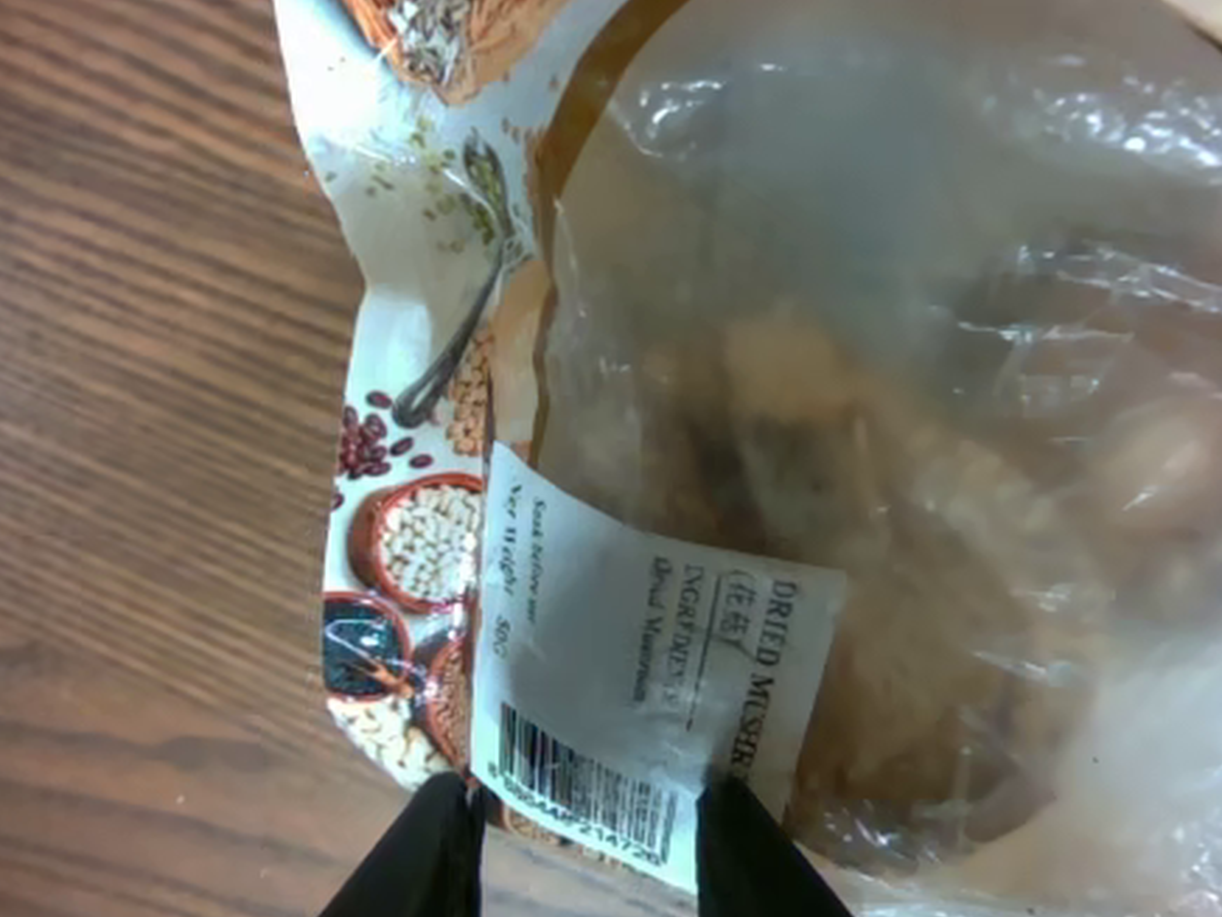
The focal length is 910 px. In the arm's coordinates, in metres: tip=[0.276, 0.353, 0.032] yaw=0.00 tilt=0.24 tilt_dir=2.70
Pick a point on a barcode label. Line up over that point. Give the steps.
Barcode label: at (612, 806)
Spot straight below the gripper: (617, 811)
Offset right in the image ≈ -0.001 m
Offset up in the image ≈ 0.000 m
Image right, in the arm's axes = (cos(yaw), sin(yaw)) = (cos(0.00), sin(0.00)) = (1.000, 0.000)
Image up, in the arm's axes = (-sin(yaw), cos(yaw)) = (0.000, 1.000)
Move = offset right × image right + offset up × image up = -0.001 × (1.000, 0.000) + 0.000 × (0.000, 1.000) = (-0.001, 0.000) m
New position = tip + move = (0.276, 0.353) + (-0.001, 0.000) = (0.275, 0.353) m
Distance to move = √((-0.001)² + 0.000²) = 0.001 m
Lined up already (within 0.02 m)? 0.001 < 0.02, so yes
